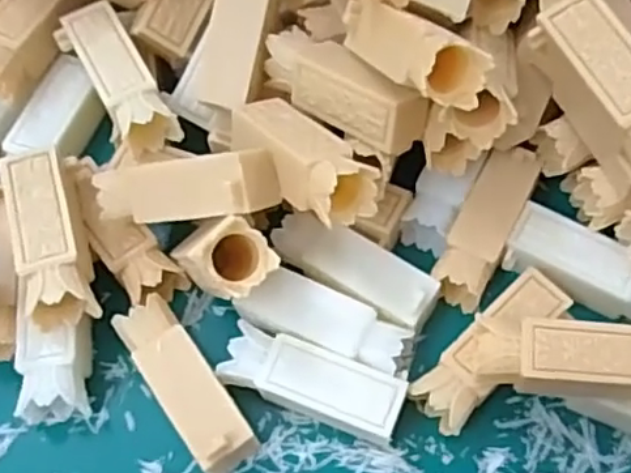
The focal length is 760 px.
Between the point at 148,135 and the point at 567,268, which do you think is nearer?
the point at 567,268

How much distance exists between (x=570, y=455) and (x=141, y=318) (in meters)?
0.152

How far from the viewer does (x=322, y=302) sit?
0.863 feet

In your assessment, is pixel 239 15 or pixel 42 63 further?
pixel 42 63

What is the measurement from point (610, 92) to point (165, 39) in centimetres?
16.4

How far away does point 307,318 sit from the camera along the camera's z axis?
26.2cm

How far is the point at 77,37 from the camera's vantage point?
0.966ft

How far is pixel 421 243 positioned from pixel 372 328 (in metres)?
0.047

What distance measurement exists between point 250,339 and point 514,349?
0.286ft

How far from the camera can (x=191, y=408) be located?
0.818 feet

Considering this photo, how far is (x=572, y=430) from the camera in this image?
0.254 metres

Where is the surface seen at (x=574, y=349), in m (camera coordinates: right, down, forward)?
(0.079, 0.034, 0.227)

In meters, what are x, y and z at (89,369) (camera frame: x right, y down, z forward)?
(-0.079, 0.047, 0.275)

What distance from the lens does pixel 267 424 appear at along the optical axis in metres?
0.264

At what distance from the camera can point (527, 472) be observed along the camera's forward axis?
0.250 meters

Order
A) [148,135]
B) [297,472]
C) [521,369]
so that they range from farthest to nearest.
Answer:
[148,135] → [297,472] → [521,369]

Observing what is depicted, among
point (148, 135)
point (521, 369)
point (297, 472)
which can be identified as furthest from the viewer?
point (148, 135)

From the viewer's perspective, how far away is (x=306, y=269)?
0.875 feet

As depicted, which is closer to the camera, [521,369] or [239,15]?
[521,369]

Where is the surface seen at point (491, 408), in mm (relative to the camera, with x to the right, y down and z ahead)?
(61, 59, 260)

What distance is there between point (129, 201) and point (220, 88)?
52 millimetres

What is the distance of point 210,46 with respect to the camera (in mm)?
281

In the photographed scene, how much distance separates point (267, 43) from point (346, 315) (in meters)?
0.101
